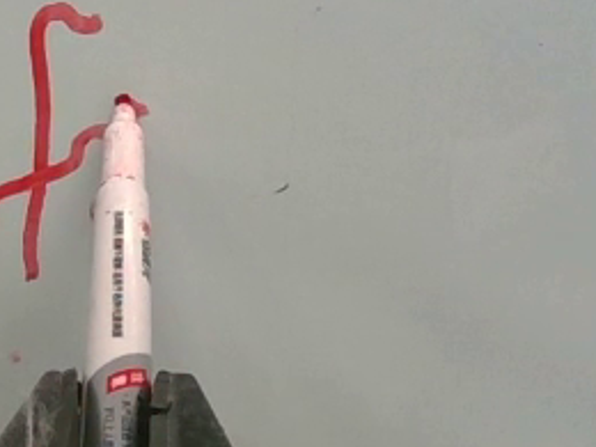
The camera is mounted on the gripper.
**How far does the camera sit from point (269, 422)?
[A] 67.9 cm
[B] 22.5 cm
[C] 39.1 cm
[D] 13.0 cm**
B

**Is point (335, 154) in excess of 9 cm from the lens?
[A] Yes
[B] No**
A

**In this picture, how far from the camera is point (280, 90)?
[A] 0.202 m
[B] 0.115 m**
A

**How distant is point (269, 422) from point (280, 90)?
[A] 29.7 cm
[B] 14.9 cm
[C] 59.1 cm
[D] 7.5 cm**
D

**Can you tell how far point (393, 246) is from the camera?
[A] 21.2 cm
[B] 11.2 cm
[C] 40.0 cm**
A

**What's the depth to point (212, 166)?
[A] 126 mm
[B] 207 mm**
B

